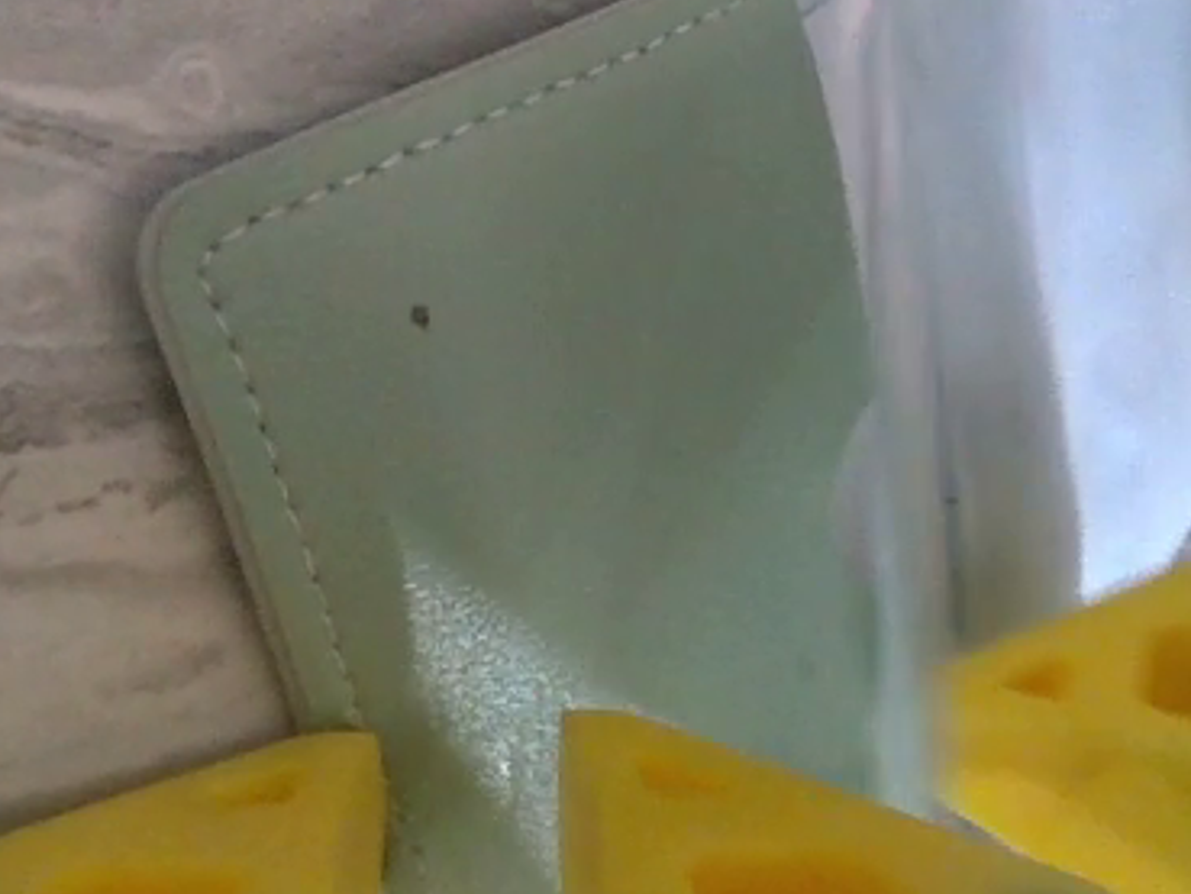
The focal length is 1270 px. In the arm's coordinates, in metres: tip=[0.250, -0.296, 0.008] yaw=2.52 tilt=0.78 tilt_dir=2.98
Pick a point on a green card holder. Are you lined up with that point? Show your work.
Green card holder: at (524, 372)
Spot straight below the gripper: (413, 753)
Offset right in the picture ≈ 0.011 m
Offset up in the picture ≈ 0.029 m
Picture right, in the arm's axes = (cos(yaw), sin(yaw)) = (cos(2.52), sin(2.52)) = (-0.813, 0.582)
Picture up, in the arm's axes = (-sin(yaw), cos(yaw)) = (-0.582, -0.813)
Move = offset right * picture right + offset up * picture up = 0.011 * (-0.813, 0.582) + 0.029 * (-0.582, -0.813) = (-0.026, -0.017) m
New position = tip + move = (0.250, -0.296) + (-0.026, -0.017) = (0.224, -0.313) m
Length of the move = sqrt((-0.026)^2 + (-0.017)^2) = 0.031 m
Lined up (within 0.02 m)? 0.031 >= 0.02, so no
